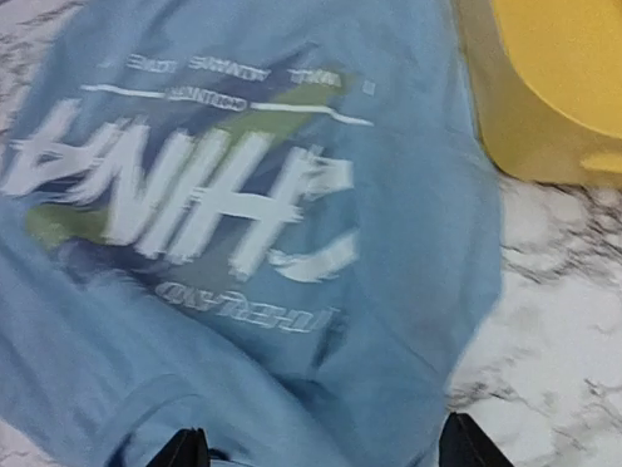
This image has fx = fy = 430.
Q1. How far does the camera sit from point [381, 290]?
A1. 28.9 centimetres

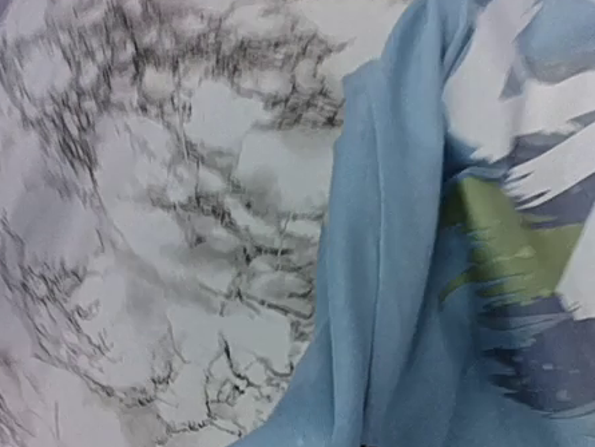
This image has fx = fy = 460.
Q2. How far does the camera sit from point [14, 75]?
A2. 41.7 centimetres

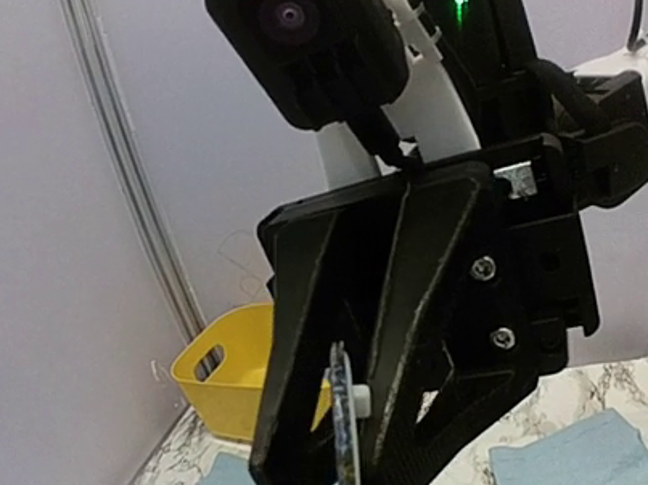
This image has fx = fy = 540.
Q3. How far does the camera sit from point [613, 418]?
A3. 55.1 centimetres

